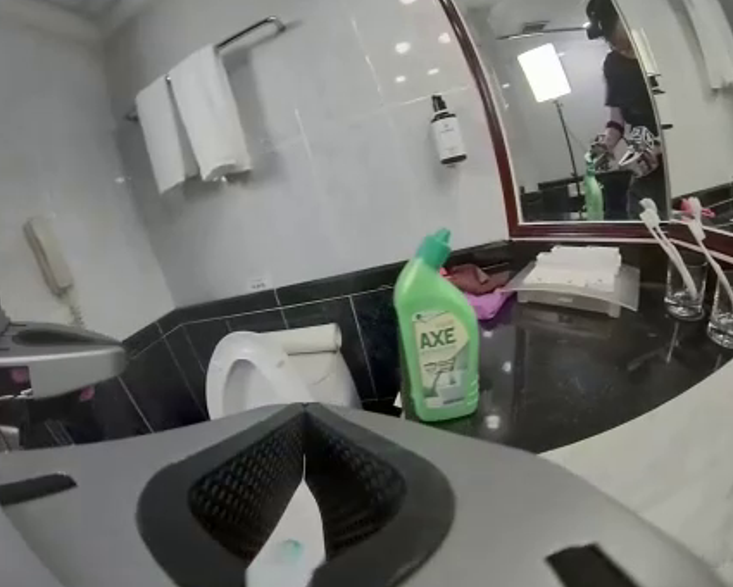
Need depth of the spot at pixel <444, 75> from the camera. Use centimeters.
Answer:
Approx. 54.8 centimeters.
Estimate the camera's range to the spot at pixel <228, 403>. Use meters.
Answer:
Approx. 0.647 meters.
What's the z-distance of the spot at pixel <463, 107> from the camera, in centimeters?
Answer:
Approx. 57.8 centimeters.
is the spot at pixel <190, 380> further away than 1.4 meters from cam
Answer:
Nope.
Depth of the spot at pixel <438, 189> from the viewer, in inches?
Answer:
Approx. 25.9 inches.
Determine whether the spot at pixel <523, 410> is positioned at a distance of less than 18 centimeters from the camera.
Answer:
Nope.
